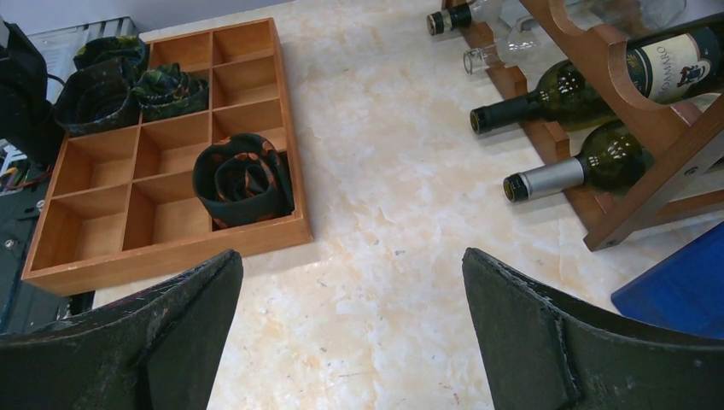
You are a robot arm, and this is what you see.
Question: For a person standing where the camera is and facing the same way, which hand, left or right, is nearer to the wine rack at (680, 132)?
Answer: right

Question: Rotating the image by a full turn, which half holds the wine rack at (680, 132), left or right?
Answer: right

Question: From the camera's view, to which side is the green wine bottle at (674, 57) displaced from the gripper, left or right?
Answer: right

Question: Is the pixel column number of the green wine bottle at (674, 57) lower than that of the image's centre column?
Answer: no

